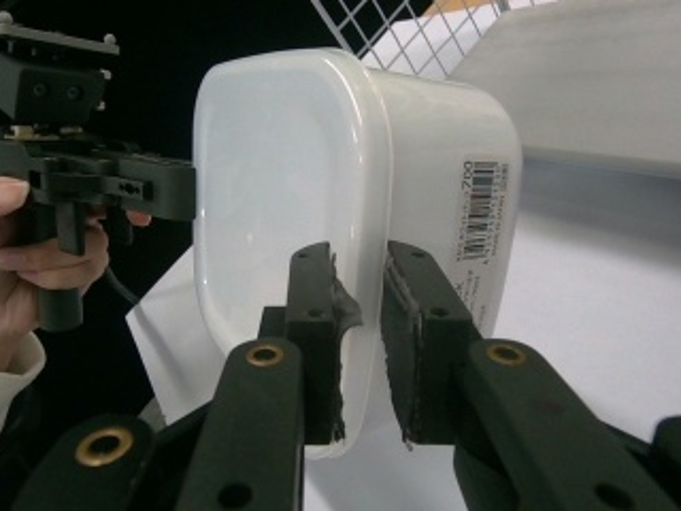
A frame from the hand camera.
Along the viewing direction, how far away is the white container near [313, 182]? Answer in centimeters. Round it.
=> 13 centimeters
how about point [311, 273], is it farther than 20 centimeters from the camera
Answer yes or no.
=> no
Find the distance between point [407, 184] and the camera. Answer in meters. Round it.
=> 0.13 meters
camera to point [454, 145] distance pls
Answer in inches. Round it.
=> 5 inches
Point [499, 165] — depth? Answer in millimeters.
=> 154 millimeters
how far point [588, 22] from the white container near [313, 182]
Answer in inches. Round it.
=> 12 inches
